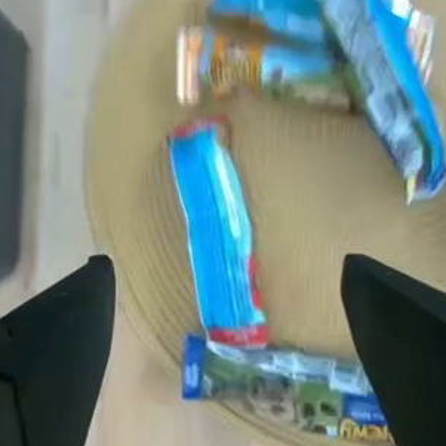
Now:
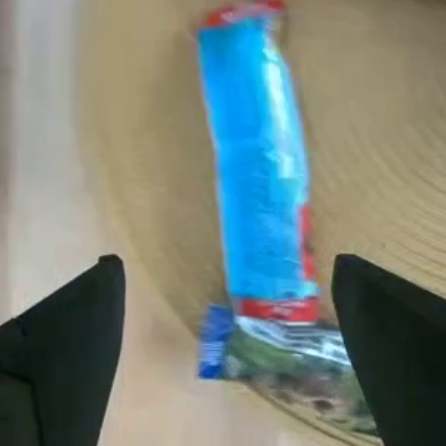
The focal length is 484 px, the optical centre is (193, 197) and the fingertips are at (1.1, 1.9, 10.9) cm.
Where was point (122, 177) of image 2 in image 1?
[122, 252]
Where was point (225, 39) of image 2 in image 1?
[188, 144]
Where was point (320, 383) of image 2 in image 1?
[274, 390]
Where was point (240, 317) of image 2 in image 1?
[211, 342]
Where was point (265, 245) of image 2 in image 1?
[225, 285]
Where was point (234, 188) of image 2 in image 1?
[201, 246]
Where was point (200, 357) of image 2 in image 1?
[183, 382]
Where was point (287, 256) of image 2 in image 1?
[241, 293]
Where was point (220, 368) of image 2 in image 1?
[197, 387]
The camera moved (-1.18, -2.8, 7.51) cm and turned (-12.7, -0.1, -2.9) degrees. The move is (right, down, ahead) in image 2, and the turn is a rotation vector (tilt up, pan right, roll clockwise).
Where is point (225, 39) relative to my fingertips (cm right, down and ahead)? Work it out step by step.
Same point in image 1: (188, 144)
Lens distortion: small
Without the rotation = (188, 144) rotated by (12.7, 0.1, 2.9) degrees = (194, 31)
Parallax in x = 194 - 225 = -31 px
Pixels from centre = 194 - 193 = 1 px
Depth = (focal length · move right - pixels from centre · move ahead) / parallax = (484 · (-1.18) - 1 · 7.51) / (-31) = (-571.12 - 7.51) / (-31) = -578.63 / (-31) = 18.7 cm
Right of the camera = (x - centre x) · depth / focal length = (225 - 193) · 18.7 / 484 = 1.2 cm
Down from the camera = (y - centre y) · depth / focal length = (39 - 197) · 18.7 / 484 = -6.1 cm
From the fingertips = (right, down, depth) - fingertips = (1.2, -6.1, 18.7) - (1.1, 1.9, 10.9) = (0.1, -8.0, 7.8) cm
Between the fingers? no
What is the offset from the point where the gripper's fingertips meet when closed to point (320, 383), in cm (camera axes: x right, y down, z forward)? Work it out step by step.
Same point in image 1: (274, 390)
Lens distortion: small
Without the rotation = (274, 390) rotated by (12.7, 0.1, 2.9) degrees = (263, 278)
Parallax in y = 278 - 383 = -105 px
Pixels from centre = 278 - 197 = 81 px
Depth = (focal length · move down - pixels from centre · move ahead) / parallax = (484 · (-2.8) - 81 · 7.51) / (-105) = (-1355.2 - 608.31) / (-105) = -1963.51 / (-105) = 18.7 cm
Right of the camera = (x - centre x) · depth / focal length = (320 - 193) · 18.7 / 484 = 4.9 cm
Down from the camera = (y - centre y) · depth / focal length = (383 - 197) · 18.7 / 484 = 7.2 cm
From the fingertips = (right, down, depth) - fingertips = (4.9, 7.2, 18.7) - (1.1, 1.9, 10.9) = (3.8, 5.3, 7.8) cm
Between the fingers? no
